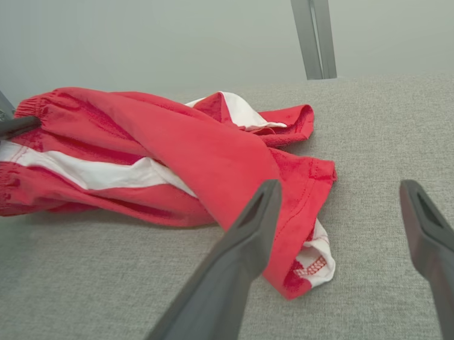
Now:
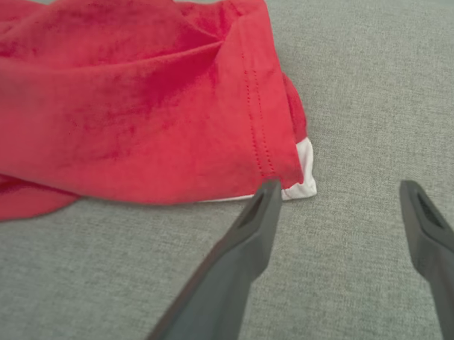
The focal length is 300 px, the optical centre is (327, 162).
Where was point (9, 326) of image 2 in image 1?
[172, 293]
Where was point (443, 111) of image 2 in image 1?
[439, 127]
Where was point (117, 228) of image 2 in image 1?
hidden
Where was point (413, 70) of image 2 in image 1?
[413, 109]
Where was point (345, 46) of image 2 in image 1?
[362, 104]
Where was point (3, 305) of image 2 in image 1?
[165, 282]
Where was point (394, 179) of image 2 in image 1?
[415, 169]
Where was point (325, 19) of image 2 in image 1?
[344, 93]
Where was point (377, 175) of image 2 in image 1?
[403, 169]
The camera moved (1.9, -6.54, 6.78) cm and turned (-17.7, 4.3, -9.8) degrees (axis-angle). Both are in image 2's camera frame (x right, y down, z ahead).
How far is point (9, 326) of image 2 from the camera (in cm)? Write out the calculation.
Match in image 1: (172, 293)
Lens distortion: too large to triangulate
Depth ≈ 11.9 cm
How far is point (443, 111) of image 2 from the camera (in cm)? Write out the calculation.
Match in image 1: (439, 127)
Lens distortion: small
Without the rotation = (439, 127) rotated by (17.7, -4.3, 9.8) degrees = (434, 49)
Parallax in y = 49 - 111 = -62 px
Pixels from centre = 49 - 162 = -113 px
Depth = (focal length × move down - pixels from centre × move ahead) / parallax = (300 × (-6.54) - (-113) × 6.78) / (-62) = (-1962 - (-766.14)) / (-62) = -1195.86 / (-62) = 19.3 cm
